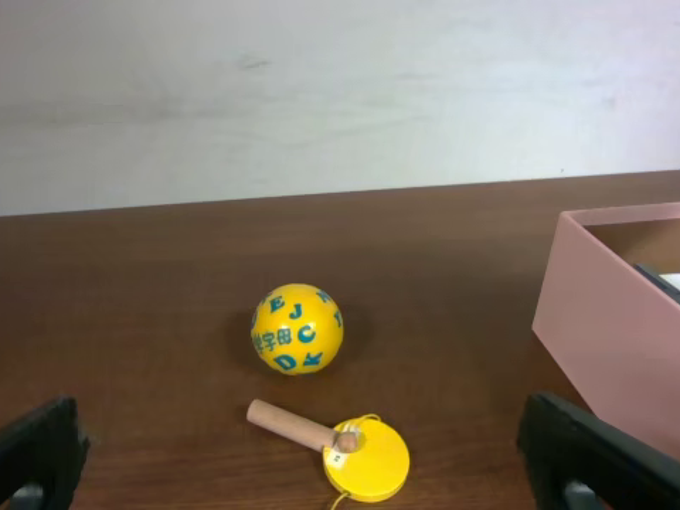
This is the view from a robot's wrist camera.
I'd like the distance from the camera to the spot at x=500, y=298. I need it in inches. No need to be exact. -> approximately 16in
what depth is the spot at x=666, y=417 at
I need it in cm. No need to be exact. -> approximately 24cm
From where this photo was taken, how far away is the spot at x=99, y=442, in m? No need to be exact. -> approximately 0.28m
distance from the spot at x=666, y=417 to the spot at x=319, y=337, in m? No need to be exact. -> approximately 0.19m
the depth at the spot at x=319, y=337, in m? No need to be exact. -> approximately 0.31m
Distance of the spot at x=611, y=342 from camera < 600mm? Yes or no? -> yes
